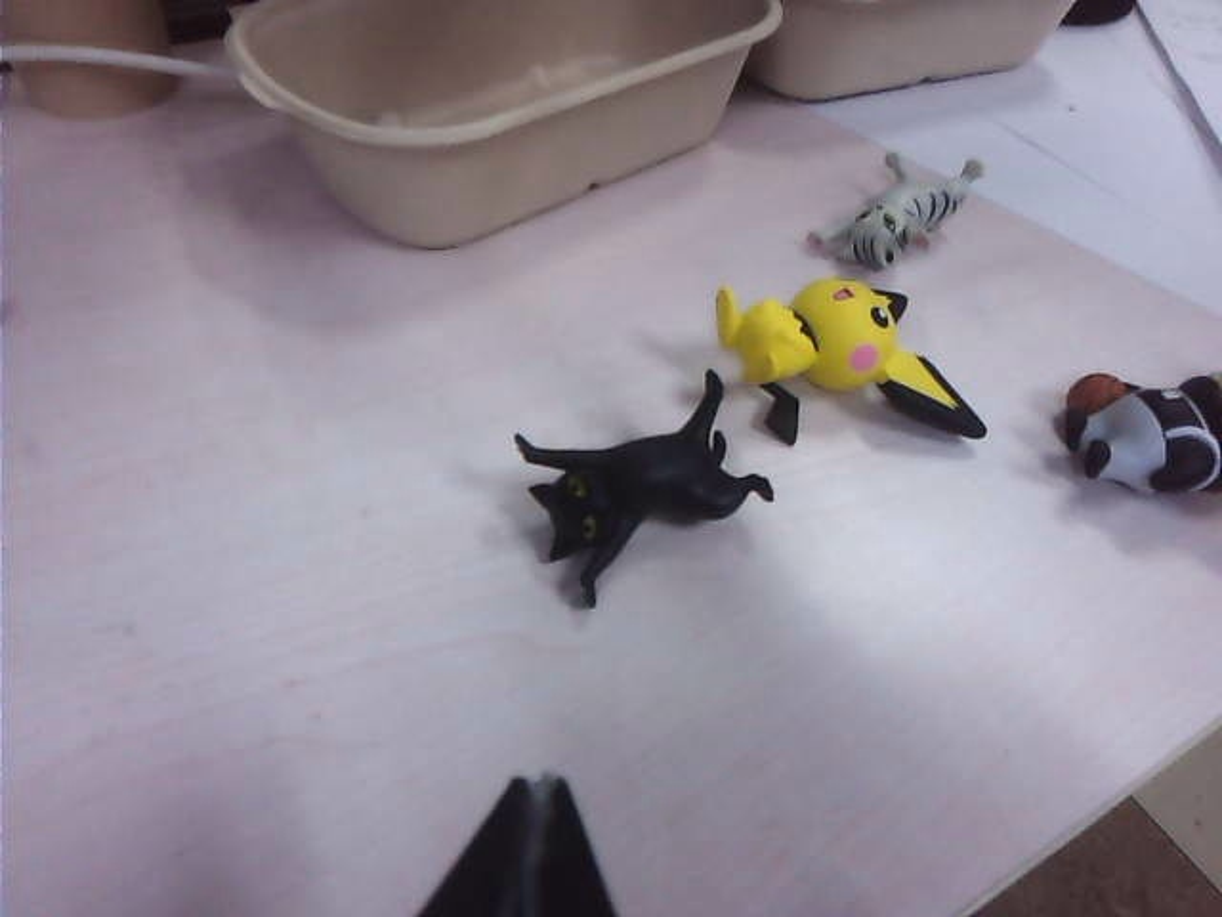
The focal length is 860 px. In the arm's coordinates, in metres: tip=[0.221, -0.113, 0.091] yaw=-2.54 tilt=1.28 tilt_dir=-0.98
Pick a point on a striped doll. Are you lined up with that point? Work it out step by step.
Striped doll: pixel (898, 218)
Spot straight below the gripper: below the image
Offset right in the image: about 0.099 m
Offset up in the image: about 0.218 m
Image right, in the arm's axes = (cos(yaw), sin(yaw)) = (cos(-2.54), sin(-2.54)) = (-0.824, -0.566)
Image up, in the arm's axes = (-sin(yaw), cos(yaw)) = (0.566, -0.824)
Move = offset right * image right + offset up * image up = 0.099 * (-0.824, -0.566) + 0.218 * (0.566, -0.824) = (0.042, -0.236) m
Goal = tip + move = (0.221, -0.113) + (0.042, -0.236) = (0.263, -0.349) m
Length of the move = sqrt(0.042^2 + (-0.236)^2) = 0.240 m
Lined up (within 0.02 m)? 0.240 >= 0.02, so no
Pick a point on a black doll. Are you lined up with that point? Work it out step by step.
Black doll: pixel (659, 476)
Spot straight below the gripper: below the image
Offset right in the image: about 0.019 m
Offset up in the image: about 0.098 m
Image right, in the arm's axes = (cos(yaw), sin(yaw)) = (cos(-2.54), sin(-2.54)) = (-0.824, -0.566)
Image up, in the arm's axes = (-sin(yaw), cos(yaw)) = (0.566, -0.824)
Move = offset right * image right + offset up * image up = 0.019 * (-0.824, -0.566) + 0.098 * (0.566, -0.824) = (0.040, -0.092) m
Goal = tip + move = (0.221, -0.113) + (0.040, -0.092) = (0.261, -0.205) m
Length of the move = sqrt(0.040^2 + (-0.092)^2) = 0.100 m
Lined up (within 0.02 m)? 0.100 >= 0.02, so no
